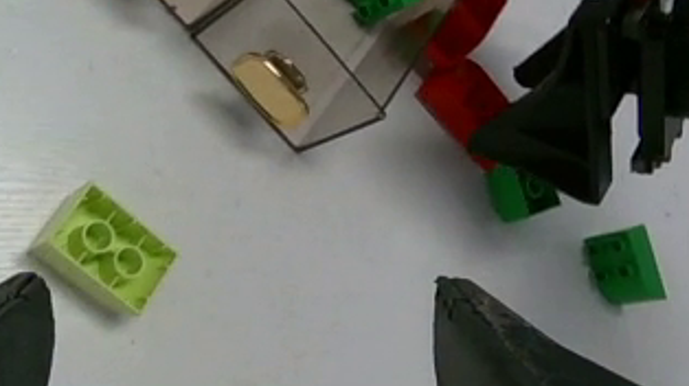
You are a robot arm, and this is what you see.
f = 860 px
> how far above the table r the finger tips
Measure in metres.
approx. 0.208 m
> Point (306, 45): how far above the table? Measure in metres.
approx. 0.060 m
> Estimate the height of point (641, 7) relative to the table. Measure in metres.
approx. 0.142 m
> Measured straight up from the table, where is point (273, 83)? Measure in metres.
approx. 0.042 m
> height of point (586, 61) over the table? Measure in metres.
approx. 0.121 m
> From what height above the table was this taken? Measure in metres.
approx. 0.336 m
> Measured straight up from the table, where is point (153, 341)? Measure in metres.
approx. 0.000 m
